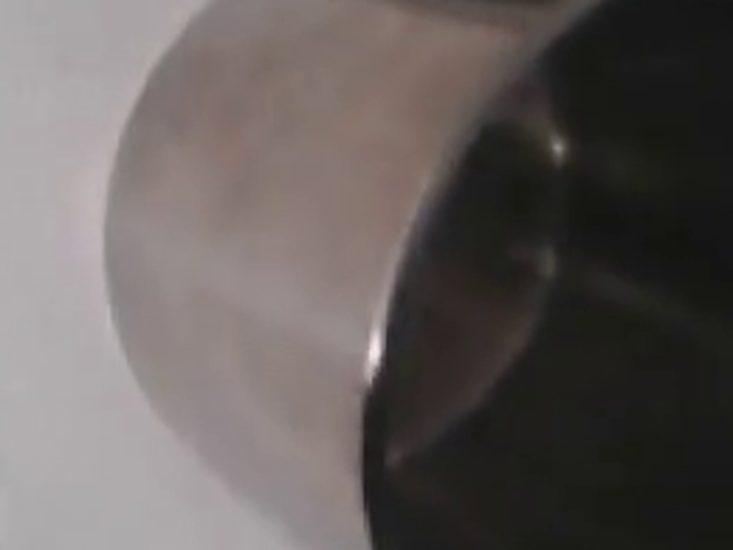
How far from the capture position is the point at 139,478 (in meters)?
0.193

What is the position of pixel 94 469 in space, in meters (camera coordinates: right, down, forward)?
(-0.036, 0.026, 0.189)

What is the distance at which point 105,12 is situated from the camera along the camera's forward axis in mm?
179

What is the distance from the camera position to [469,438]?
0.208m

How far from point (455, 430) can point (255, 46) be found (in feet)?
0.247

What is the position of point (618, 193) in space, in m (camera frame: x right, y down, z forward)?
(0.037, -0.012, 0.205)

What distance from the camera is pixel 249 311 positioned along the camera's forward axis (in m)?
0.139

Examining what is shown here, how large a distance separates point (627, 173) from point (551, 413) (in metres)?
0.037

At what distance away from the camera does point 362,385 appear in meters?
0.119

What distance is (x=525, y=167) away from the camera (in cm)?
21.2

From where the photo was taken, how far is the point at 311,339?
0.128 metres

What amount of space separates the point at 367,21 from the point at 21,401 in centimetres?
7.2

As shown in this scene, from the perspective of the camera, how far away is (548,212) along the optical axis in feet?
0.704

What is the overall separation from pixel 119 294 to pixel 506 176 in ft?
0.210

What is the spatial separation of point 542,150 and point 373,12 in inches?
2.76

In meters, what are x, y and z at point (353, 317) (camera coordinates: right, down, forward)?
(-0.001, 0.004, 0.122)

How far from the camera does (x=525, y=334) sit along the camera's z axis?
0.215 metres
